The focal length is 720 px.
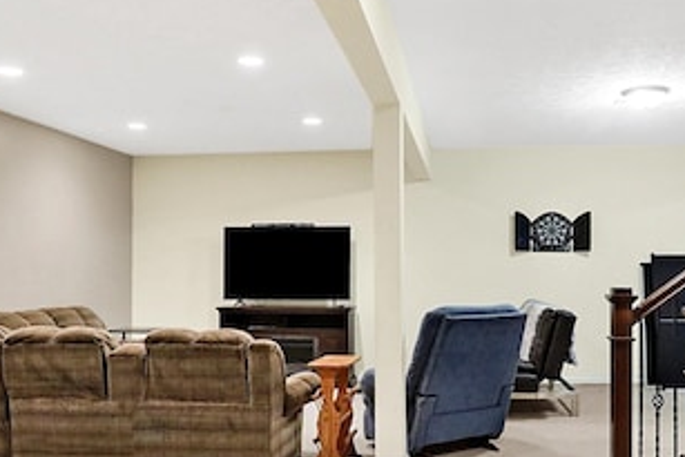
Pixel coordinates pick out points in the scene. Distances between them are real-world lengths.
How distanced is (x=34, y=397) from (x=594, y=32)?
3.90 metres

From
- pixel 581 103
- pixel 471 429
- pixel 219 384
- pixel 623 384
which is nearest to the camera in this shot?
pixel 623 384

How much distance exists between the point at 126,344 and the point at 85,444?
61cm

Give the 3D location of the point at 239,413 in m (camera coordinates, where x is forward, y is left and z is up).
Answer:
(3.89, 0.55, -1.01)

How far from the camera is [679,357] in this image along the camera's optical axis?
702cm

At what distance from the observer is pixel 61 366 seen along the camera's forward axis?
13.4ft

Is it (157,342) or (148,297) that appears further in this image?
(148,297)

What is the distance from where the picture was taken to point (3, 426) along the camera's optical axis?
427 centimetres

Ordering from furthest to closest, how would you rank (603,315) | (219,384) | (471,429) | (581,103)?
(603,315), (581,103), (471,429), (219,384)

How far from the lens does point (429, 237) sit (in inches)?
315

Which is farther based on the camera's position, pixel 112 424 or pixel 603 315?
pixel 603 315

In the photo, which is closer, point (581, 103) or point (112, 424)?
point (112, 424)

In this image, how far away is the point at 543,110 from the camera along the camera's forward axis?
6.16 meters

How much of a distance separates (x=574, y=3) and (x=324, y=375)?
2523 millimetres

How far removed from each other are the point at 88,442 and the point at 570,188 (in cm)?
565

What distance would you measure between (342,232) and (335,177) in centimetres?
70

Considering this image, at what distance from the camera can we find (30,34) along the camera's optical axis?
4.38 m

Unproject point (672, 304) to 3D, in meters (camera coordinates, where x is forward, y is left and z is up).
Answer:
(6.89, -3.30, -0.76)

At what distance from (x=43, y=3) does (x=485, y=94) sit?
10.6ft

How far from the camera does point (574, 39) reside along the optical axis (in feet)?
14.3

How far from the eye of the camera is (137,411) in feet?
13.2

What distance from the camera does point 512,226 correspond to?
7.85 meters

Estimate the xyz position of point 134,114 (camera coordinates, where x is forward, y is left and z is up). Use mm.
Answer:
(6513, 1801, 988)
